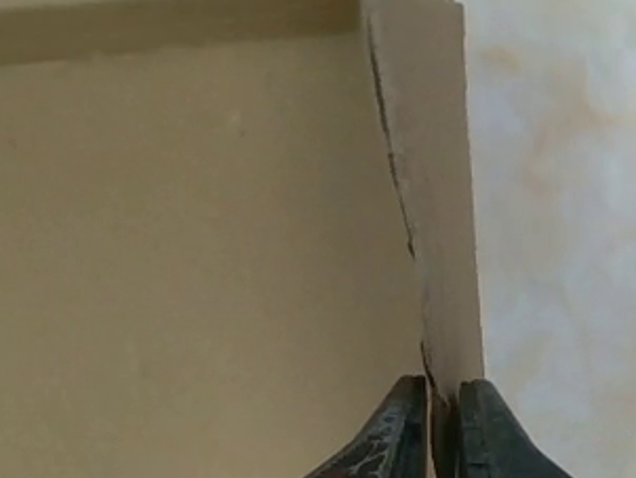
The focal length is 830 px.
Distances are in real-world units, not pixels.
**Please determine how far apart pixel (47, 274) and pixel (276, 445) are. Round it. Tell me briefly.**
They're about 7 centimetres apart.

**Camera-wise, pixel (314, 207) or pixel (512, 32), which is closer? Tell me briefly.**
Pixel (314, 207) is nearer the lens.

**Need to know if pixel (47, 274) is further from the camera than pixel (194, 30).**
yes

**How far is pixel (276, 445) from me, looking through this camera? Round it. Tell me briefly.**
21 centimetres from the camera.

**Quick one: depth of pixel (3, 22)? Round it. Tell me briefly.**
About 19 centimetres from the camera.

